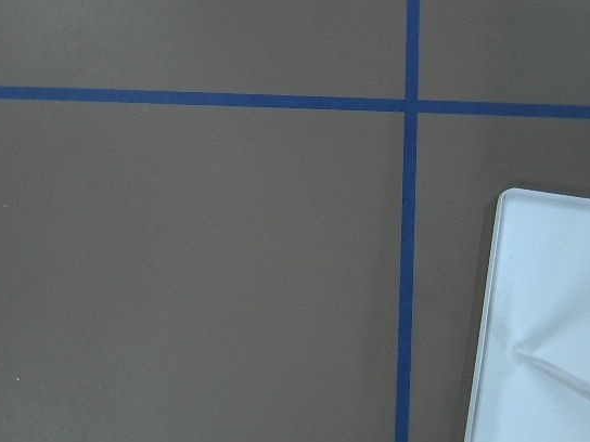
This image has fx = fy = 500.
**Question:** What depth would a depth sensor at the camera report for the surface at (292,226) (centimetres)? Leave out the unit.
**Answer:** 38.2

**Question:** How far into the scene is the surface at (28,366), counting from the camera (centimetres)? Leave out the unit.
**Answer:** 38.8

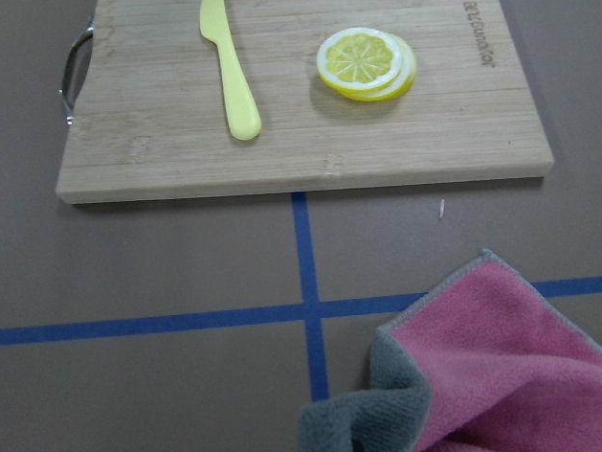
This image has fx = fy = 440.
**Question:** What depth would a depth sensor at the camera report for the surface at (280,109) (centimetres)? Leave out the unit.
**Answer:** 31.3

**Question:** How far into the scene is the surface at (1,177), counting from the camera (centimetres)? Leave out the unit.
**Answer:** 31.9

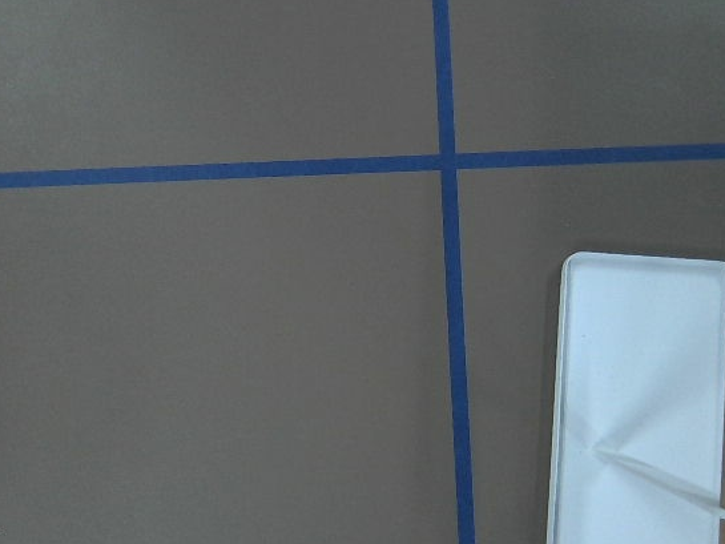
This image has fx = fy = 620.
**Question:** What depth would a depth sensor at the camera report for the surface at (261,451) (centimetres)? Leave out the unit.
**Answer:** 37.4

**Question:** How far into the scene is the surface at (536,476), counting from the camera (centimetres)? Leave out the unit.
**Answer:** 37.3

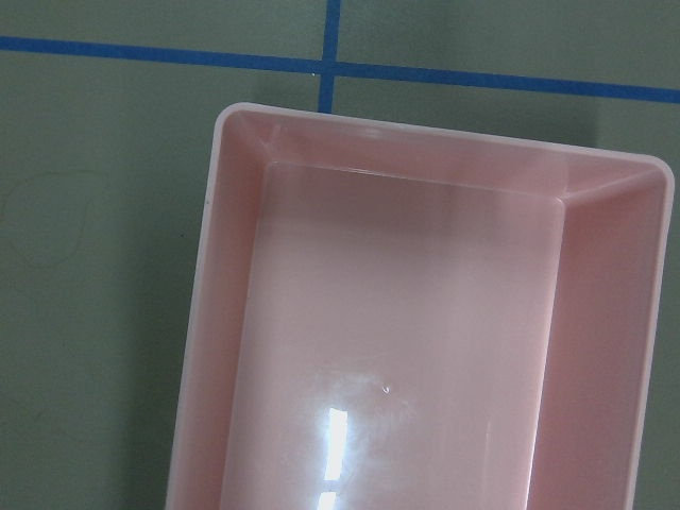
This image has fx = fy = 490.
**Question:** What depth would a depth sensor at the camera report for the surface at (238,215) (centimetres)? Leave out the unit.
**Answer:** 31.0

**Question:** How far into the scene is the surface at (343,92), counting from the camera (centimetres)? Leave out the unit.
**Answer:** 36.3

